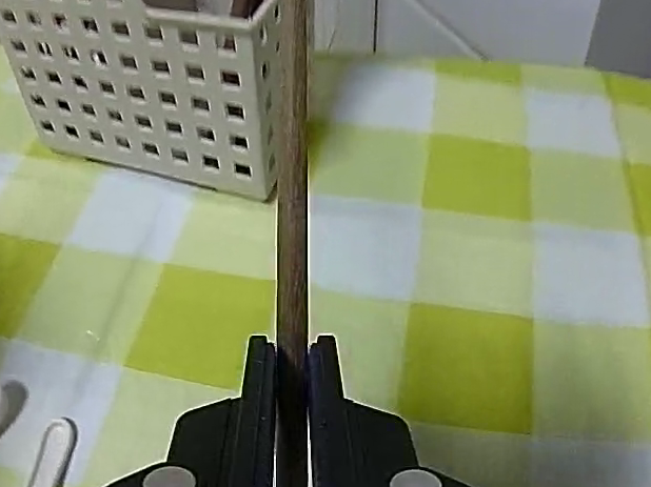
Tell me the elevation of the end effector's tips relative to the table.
Around 11.7 centimeters

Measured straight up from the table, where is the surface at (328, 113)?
Around 0.0 centimeters

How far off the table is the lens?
Around 23.6 centimeters

